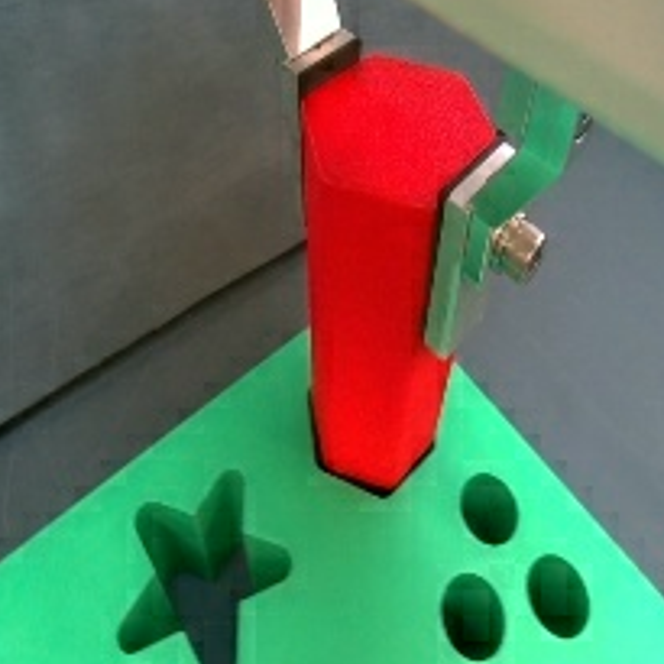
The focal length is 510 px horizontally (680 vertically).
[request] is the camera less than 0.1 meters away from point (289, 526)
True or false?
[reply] false
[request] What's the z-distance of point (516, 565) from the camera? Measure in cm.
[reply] 17.4 centimeters
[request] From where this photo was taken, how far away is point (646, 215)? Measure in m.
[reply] 0.362 meters
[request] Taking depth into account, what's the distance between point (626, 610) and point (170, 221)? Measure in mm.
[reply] 246 millimeters
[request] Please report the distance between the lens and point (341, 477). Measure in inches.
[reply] 7.4 inches
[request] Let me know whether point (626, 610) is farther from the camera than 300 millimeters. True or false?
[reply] false
